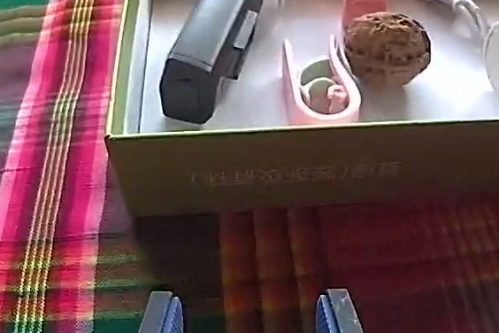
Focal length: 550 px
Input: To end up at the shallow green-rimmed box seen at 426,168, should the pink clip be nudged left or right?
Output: right
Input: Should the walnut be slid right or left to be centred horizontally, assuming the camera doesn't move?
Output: left
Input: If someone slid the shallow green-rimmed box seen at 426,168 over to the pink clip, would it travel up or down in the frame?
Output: up
